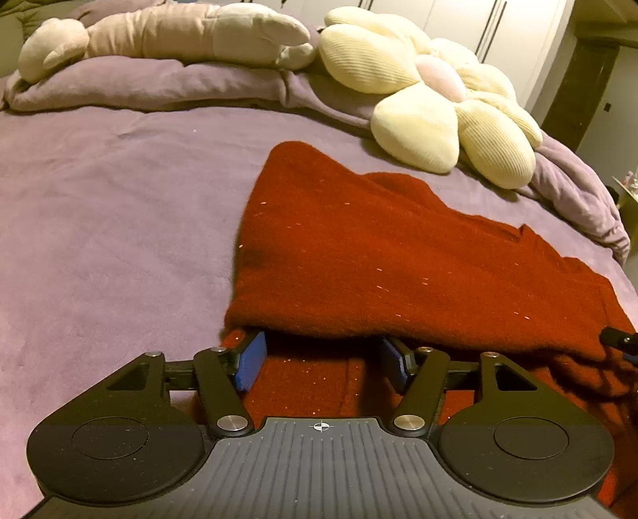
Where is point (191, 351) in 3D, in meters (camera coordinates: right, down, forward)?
(-0.071, 0.051, 0.151)

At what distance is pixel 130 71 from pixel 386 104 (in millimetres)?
439

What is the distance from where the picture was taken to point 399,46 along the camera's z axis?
0.45m

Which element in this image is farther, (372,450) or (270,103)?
(270,103)

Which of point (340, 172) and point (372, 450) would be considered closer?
point (372, 450)

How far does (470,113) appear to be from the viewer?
0.45m

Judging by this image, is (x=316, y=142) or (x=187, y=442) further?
(x=316, y=142)

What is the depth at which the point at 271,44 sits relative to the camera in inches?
15.89

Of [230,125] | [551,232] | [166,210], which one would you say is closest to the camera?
[166,210]

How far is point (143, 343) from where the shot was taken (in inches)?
5.69

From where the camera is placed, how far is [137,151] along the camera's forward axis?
0.29 metres

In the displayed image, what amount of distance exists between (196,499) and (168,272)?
173 mm

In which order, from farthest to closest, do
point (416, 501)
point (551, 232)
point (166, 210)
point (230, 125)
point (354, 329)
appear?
point (551, 232)
point (230, 125)
point (166, 210)
point (354, 329)
point (416, 501)

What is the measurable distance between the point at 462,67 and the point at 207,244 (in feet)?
2.25

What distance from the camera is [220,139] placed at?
344 millimetres

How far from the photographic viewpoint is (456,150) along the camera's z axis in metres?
0.44

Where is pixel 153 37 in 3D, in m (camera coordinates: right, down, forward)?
(-0.301, -0.407, 0.369)

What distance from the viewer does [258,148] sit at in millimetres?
348

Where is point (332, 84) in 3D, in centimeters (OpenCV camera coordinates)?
(2.2, -29.9, 44.9)

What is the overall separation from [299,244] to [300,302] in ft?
0.13

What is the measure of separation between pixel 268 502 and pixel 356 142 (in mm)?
471

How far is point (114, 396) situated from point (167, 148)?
317 millimetres

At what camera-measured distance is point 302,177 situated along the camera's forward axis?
0.22 meters
